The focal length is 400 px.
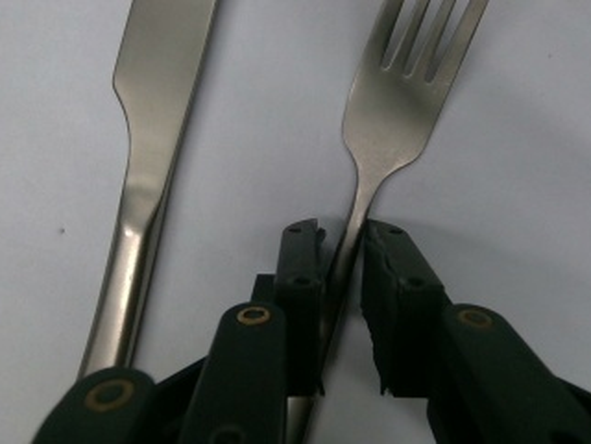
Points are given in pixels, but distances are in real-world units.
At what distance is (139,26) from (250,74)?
0.03m

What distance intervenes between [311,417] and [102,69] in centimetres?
11.0

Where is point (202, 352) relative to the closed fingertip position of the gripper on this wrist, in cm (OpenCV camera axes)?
(-3.6, 3.0, 0.0)

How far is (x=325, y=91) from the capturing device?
10.0cm

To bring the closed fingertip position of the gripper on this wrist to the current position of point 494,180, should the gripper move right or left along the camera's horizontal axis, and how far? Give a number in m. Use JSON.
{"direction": "right", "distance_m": 0.040}

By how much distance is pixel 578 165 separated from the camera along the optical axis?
0.323 ft

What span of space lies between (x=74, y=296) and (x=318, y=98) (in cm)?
8.5

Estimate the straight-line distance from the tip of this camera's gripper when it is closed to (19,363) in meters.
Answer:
0.09

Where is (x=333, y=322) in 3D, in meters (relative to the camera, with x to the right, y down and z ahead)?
(0.009, 0.024, 0.097)

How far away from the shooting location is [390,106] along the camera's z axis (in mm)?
100

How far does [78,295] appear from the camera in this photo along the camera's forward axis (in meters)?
0.11

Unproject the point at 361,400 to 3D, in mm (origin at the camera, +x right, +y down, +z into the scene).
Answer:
(18, 50, 112)

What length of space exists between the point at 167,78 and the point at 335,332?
0.08 m

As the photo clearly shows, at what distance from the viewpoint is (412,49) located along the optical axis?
3.90 inches

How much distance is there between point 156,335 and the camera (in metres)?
0.11

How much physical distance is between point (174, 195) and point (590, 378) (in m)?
0.12

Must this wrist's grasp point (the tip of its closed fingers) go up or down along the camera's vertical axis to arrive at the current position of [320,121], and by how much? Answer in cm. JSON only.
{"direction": "up", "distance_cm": 3.2}

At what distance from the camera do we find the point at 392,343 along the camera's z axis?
71mm

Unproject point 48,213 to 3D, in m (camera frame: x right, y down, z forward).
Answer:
(-0.066, -0.002, 0.109)

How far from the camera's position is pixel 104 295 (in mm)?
108

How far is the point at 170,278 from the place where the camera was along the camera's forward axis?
11.0 centimetres
